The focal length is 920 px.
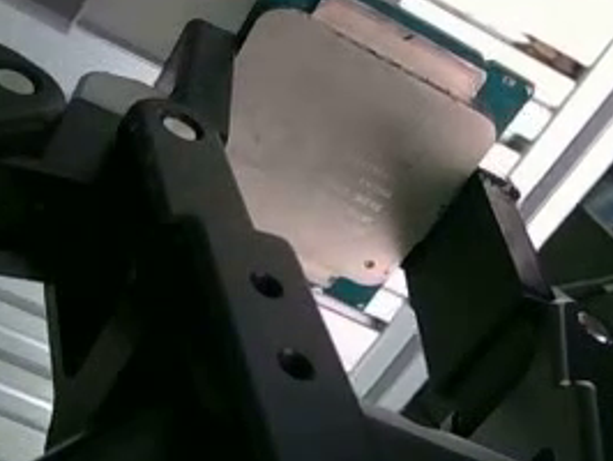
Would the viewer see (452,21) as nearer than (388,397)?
Yes

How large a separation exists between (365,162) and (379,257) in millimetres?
20

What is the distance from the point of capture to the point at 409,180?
152 millimetres

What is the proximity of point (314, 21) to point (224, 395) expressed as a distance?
0.249 ft

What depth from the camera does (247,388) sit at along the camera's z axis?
75mm

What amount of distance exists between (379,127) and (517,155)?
271 mm

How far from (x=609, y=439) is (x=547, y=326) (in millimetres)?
28

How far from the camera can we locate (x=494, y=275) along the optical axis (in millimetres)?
138

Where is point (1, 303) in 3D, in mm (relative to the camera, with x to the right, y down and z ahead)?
(-155, 37, 462)

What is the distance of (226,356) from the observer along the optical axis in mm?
78

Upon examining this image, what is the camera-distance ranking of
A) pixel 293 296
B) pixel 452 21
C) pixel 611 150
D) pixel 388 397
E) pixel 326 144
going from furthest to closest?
pixel 388 397 → pixel 611 150 → pixel 452 21 → pixel 326 144 → pixel 293 296

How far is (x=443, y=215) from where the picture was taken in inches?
6.16

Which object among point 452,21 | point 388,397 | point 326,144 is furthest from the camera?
point 388,397

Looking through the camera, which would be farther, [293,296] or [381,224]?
[381,224]

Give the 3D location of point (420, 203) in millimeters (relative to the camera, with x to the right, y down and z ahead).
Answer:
(19, -5, 155)

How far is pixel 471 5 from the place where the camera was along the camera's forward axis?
365 millimetres

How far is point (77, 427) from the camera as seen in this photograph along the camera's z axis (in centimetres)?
9.8

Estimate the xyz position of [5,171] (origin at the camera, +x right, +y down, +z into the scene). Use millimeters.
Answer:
(-33, -7, 100)

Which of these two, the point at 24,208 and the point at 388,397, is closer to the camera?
the point at 24,208

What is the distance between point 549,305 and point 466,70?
39mm

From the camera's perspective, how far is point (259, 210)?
156mm

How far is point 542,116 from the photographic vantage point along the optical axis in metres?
0.393

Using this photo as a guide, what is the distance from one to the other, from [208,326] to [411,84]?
0.073 meters
